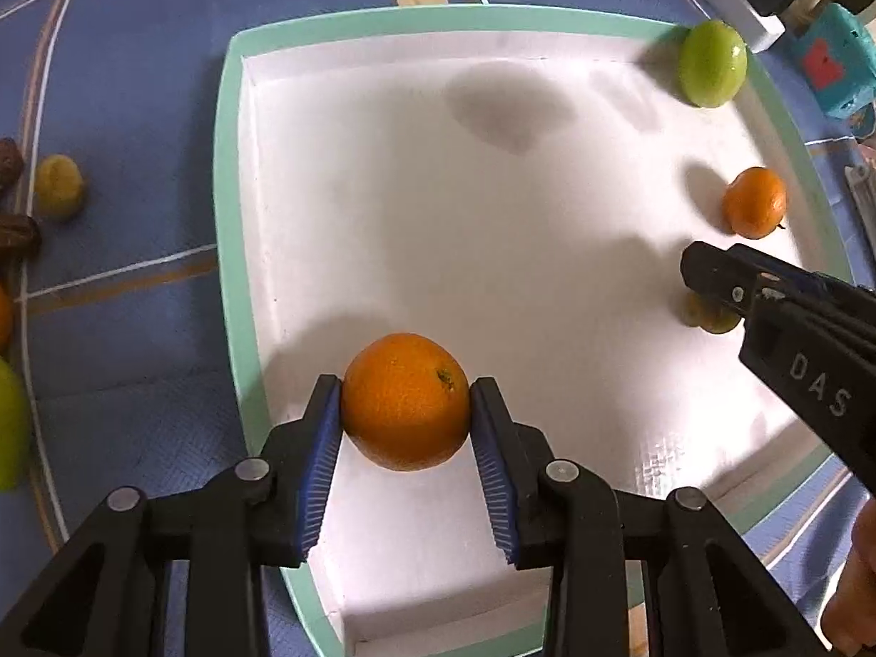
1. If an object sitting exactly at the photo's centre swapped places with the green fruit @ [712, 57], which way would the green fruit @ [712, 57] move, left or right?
Left
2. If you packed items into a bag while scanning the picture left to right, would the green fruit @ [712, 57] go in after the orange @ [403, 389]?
Yes
